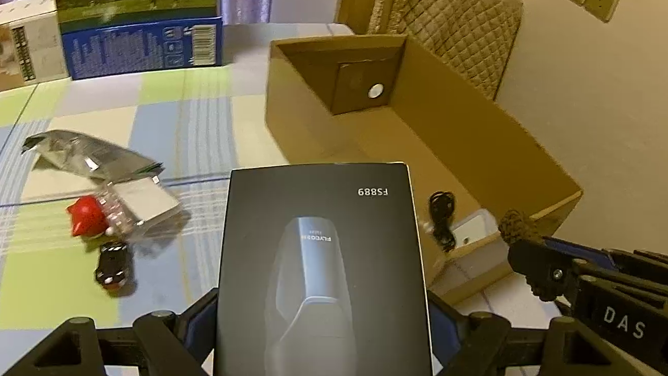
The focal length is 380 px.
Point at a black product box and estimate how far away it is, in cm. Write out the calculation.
Location: (323, 295)
Endpoints: (220, 275), (424, 286)
Apparent span = sqrt((424 - 220)^2 + (286 - 275)^2) = 204 px
Real span: about 7.5 cm
Distance = focal length * real span / apparent span = 380 * 7.5 / 204 = 14.0 cm
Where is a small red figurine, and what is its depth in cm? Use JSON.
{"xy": [88, 222], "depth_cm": 33.0}
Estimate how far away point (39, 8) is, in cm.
44.2
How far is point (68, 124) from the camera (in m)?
0.46
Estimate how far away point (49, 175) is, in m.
0.40
